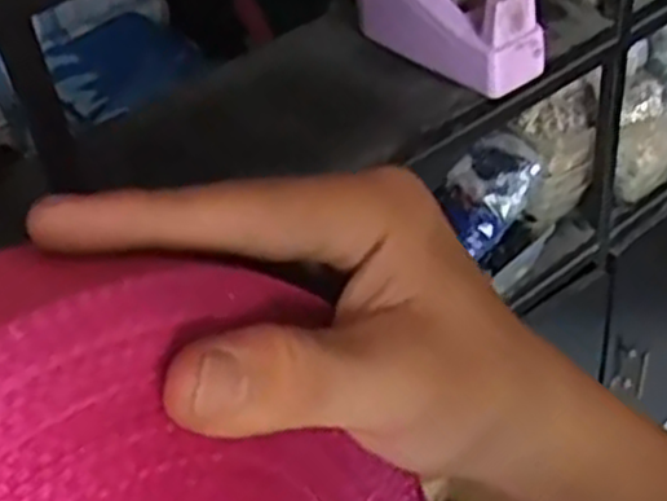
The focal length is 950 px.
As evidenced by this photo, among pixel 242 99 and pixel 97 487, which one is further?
pixel 242 99

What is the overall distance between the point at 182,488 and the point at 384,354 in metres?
0.050

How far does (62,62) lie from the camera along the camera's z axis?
2.502 m

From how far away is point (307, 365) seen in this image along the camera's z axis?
192 mm

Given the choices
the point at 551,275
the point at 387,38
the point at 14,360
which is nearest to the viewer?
the point at 14,360

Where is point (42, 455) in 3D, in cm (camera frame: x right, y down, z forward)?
(-5.1, 3.6, 16.8)

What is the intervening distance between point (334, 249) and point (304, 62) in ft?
2.167

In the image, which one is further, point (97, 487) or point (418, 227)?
point (418, 227)

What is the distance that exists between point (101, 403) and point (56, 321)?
19 millimetres

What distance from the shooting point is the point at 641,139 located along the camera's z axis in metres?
1.102

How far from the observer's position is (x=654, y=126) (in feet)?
3.626

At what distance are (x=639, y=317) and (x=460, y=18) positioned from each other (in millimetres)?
1221

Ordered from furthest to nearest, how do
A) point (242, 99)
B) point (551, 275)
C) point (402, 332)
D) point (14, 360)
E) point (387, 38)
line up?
1. point (551, 275)
2. point (387, 38)
3. point (242, 99)
4. point (402, 332)
5. point (14, 360)

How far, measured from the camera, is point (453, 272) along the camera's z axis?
0.746ft

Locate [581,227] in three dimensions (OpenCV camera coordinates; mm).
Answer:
(293, -27, 1119)

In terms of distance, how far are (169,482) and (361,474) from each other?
0.063 m

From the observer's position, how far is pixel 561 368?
252 mm

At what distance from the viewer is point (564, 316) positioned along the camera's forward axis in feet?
3.712

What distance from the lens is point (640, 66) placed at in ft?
3.613

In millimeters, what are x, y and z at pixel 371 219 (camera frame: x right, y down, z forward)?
(9, -7, 220)

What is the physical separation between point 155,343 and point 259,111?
654 mm

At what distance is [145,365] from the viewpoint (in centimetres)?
18.2

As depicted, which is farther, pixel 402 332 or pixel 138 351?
pixel 402 332
